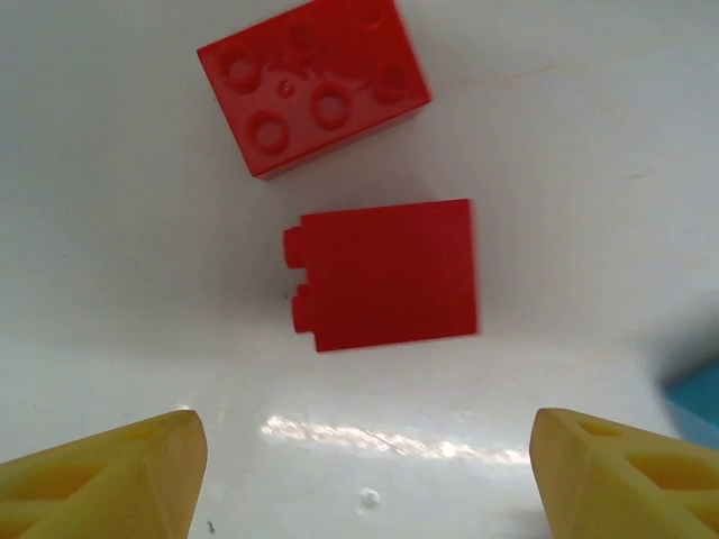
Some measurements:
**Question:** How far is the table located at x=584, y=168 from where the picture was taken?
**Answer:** 13.0 cm.

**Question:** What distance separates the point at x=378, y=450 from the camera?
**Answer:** 13.9 cm.

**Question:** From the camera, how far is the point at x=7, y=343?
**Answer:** 12.7 cm.

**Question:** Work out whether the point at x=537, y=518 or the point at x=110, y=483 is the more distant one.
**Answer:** The point at x=537, y=518.

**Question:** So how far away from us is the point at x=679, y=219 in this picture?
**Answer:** 13.4 cm.

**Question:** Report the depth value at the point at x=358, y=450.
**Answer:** 13.8 cm.

